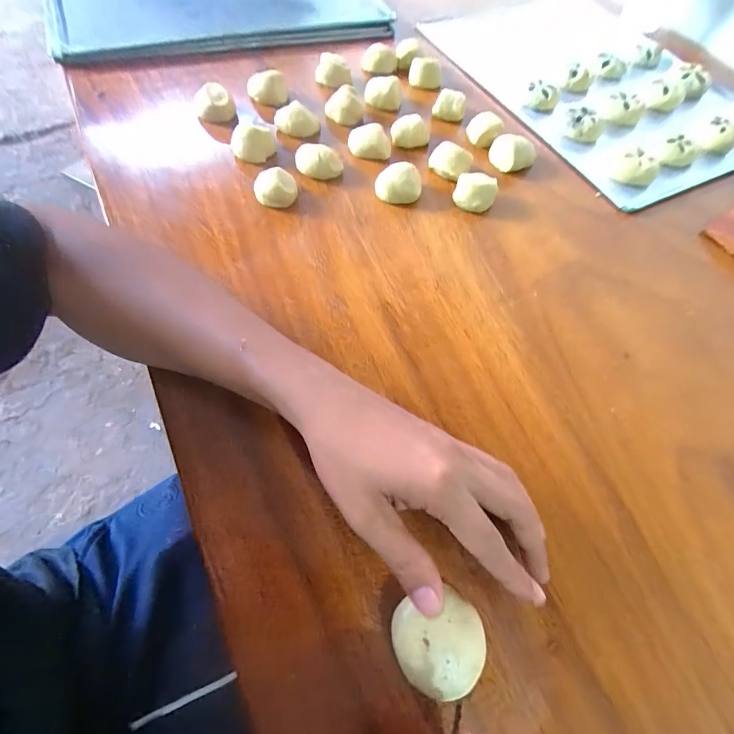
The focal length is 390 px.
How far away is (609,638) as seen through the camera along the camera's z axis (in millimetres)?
234

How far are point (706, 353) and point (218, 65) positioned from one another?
0.611m

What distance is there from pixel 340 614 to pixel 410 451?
113mm

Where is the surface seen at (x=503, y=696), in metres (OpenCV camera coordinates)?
(0.077, 0.186, 0.219)

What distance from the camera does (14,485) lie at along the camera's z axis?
96.8 cm

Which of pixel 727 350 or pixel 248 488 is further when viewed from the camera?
pixel 727 350

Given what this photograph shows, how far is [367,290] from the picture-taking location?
34.4 cm

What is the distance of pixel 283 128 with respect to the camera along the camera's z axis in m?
0.449

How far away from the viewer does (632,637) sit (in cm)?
23.4

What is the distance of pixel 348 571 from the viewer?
243mm

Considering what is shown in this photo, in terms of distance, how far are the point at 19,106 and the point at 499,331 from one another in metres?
2.412

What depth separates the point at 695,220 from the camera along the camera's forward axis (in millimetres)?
417

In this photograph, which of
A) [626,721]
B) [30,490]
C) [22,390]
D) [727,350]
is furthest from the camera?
[22,390]

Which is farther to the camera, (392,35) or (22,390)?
(22,390)

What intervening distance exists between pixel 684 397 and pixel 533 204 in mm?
239

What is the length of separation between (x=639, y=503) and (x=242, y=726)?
0.382 meters

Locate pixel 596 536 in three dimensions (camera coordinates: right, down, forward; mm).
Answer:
(151, 112, 256)

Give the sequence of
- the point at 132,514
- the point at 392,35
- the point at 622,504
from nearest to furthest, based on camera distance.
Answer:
1. the point at 622,504
2. the point at 132,514
3. the point at 392,35

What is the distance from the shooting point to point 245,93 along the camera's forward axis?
475 millimetres

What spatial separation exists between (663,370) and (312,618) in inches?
12.88

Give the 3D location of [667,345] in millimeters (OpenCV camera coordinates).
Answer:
(258, -18, 333)

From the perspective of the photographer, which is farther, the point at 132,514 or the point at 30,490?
the point at 30,490

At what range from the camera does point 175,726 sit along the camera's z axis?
0.330m
